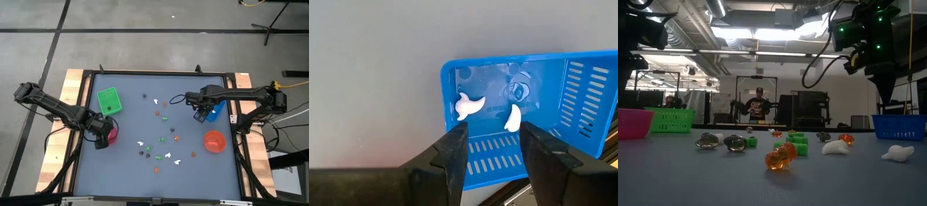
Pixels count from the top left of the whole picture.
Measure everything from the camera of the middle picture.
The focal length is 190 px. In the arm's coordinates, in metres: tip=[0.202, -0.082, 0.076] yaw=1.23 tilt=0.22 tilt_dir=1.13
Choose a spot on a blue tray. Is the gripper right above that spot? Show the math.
Blue tray: at (593, 101)
Where the gripper would land: (466, 88)
Error right in the picture ≈ 0.119 m
Error up in the picture ≈ -0.011 m
Picture right, in the arm's axes = (cos(yaw), sin(yaw)) = (cos(1.23), sin(1.23)) = (0.334, 0.942)
Picture up, in the arm's axes = (-sin(yaw), cos(yaw)) = (-0.942, 0.334)
Move = error right × picture right + error up × picture up = 0.119 × (0.334, 0.942) + (-0.011) × (-0.942, 0.334) = (0.050, 0.108) m
Target = tip + move = (0.202, -0.082) + (0.050, 0.108) = (0.252, 0.026) m
Length of the move = √(0.050² + 0.108²) = 0.119 m
Lined up (within 0.02 m)? 0.119 ≥ 0.02, so no
